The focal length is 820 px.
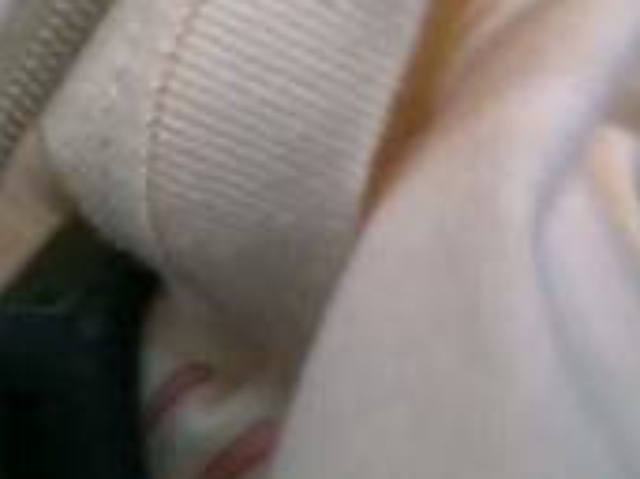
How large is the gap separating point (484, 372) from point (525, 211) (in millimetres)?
14

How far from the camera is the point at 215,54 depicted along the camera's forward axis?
0.239 feet

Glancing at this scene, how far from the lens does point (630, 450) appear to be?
0.061 meters

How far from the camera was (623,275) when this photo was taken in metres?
0.068

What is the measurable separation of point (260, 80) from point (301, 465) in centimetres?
3.3

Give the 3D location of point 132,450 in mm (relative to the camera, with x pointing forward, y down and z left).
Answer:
(81, 20, 18)

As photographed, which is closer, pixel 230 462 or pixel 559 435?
pixel 559 435

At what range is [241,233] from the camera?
7.6 centimetres

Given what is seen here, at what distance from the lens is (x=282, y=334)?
0.264 feet

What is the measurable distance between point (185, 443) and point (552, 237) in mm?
42

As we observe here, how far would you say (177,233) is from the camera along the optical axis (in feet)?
0.254

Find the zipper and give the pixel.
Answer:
[43, 35]

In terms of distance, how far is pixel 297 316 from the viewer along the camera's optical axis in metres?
0.079

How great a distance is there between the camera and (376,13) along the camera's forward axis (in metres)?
0.071

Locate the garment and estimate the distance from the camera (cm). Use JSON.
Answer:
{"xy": [477, 316], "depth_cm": 6.2}

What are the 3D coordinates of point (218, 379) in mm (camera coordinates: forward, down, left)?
(83, 14, 10)

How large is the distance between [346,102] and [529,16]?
20 millimetres

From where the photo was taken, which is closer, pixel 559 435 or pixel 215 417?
pixel 559 435
